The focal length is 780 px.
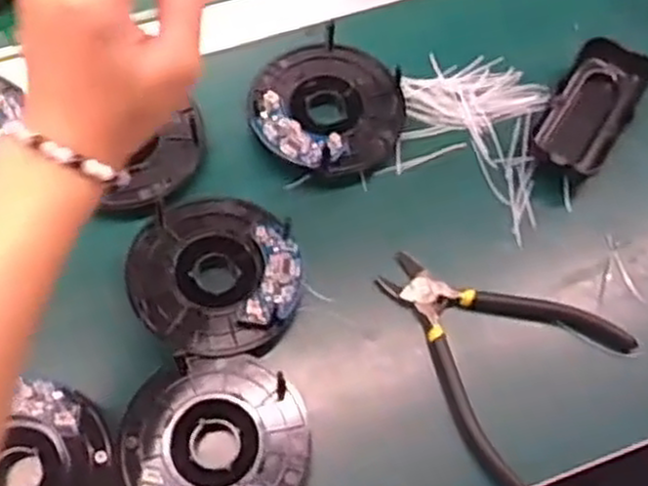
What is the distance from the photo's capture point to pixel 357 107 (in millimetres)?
525

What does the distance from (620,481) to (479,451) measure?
0.295 metres

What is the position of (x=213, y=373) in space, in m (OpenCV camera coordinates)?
(-0.063, 0.074, 0.441)

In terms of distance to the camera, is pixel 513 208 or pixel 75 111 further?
pixel 513 208

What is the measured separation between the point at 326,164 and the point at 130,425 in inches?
7.69

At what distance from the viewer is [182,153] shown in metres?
0.502

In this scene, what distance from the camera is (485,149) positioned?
53.1 cm

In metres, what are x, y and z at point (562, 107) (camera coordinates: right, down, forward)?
(0.164, -0.093, 0.540)

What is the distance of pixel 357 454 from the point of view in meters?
0.447

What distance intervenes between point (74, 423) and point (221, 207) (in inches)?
6.21

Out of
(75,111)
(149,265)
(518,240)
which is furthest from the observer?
(518,240)

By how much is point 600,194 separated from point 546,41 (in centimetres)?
14.0

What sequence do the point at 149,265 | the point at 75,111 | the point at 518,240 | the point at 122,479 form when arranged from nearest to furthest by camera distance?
the point at 75,111, the point at 122,479, the point at 149,265, the point at 518,240

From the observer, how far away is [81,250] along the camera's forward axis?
0.545 meters

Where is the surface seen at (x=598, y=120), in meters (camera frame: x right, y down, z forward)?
(0.190, -0.085, 0.545)

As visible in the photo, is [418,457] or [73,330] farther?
[73,330]

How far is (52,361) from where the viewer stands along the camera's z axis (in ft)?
1.788

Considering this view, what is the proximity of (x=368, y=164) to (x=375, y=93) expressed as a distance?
0.050 m

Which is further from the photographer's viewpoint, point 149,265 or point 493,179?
point 493,179

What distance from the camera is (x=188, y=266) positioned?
0.465 meters

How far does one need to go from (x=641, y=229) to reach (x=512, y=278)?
9.3 centimetres

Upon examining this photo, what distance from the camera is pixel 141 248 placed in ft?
1.519

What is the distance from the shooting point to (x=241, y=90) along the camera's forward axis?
540 mm
